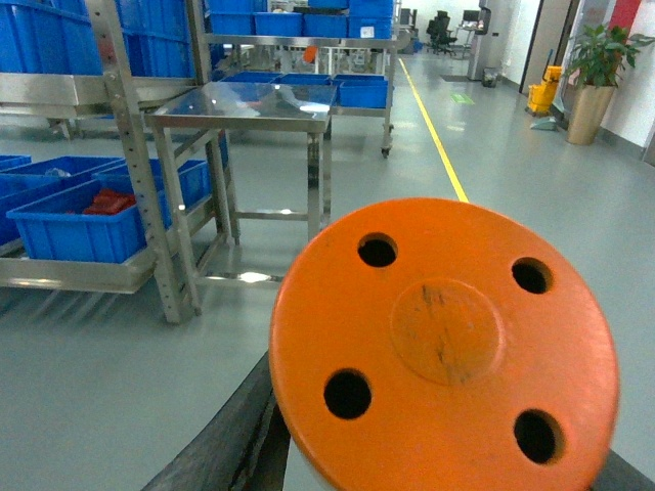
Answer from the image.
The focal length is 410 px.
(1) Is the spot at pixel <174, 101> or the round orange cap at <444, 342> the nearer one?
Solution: Pretty sure it's the round orange cap at <444, 342>.
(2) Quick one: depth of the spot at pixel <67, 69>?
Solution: Its depth is about 1088 mm.
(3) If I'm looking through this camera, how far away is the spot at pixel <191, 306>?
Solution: Depth: 1654 mm.
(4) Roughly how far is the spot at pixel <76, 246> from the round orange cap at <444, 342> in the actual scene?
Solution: They're about 1469 mm apart.
